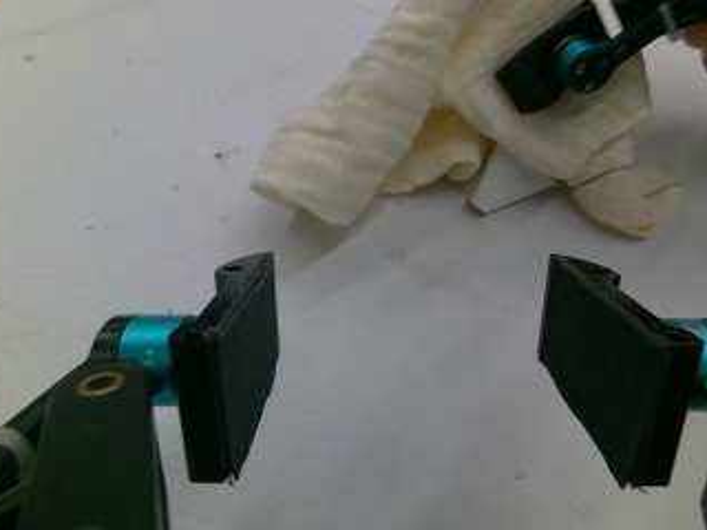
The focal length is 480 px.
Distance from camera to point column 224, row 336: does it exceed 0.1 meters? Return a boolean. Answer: false
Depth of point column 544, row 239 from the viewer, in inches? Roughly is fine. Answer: approximately 8 inches
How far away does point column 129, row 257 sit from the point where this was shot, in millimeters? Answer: approximately 191 millimeters
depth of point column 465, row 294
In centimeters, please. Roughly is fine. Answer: approximately 18 centimeters
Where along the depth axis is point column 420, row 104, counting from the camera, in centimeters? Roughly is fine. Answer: approximately 18 centimeters
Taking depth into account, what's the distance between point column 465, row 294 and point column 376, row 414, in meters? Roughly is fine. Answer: approximately 0.06 meters
